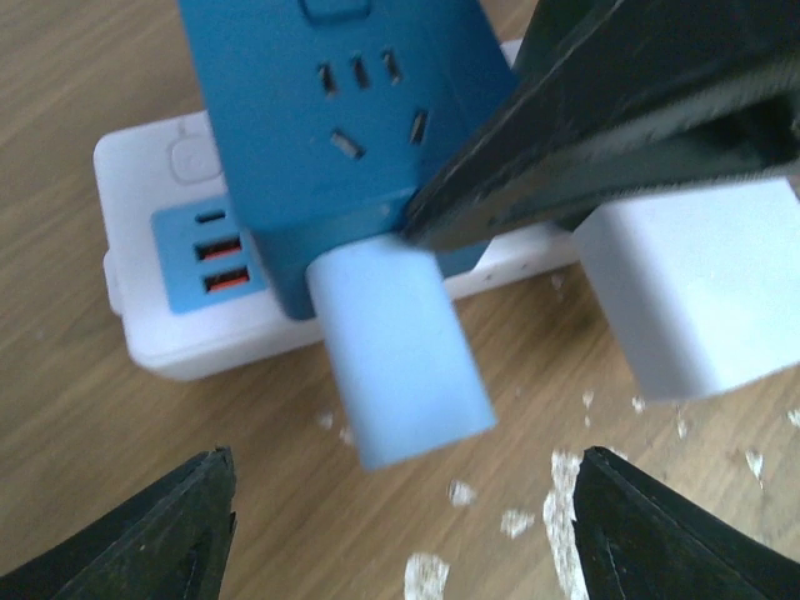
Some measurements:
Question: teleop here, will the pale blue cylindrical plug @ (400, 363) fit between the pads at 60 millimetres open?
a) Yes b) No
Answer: a

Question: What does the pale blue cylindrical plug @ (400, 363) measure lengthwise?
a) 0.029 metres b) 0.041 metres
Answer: b

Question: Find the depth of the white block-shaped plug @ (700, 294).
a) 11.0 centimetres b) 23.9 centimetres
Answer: a

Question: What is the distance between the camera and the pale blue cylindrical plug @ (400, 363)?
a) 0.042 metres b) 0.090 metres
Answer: b

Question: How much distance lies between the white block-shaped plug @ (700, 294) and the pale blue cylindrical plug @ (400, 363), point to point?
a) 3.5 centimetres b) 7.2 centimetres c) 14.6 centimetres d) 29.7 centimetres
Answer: b

